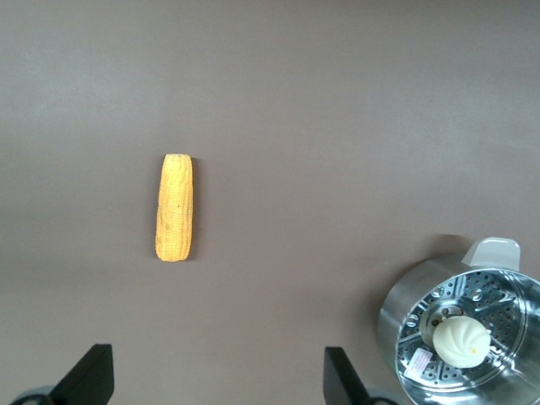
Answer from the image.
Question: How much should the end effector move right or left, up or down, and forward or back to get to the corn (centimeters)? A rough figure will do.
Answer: left: 8, up: 7, forward: 34

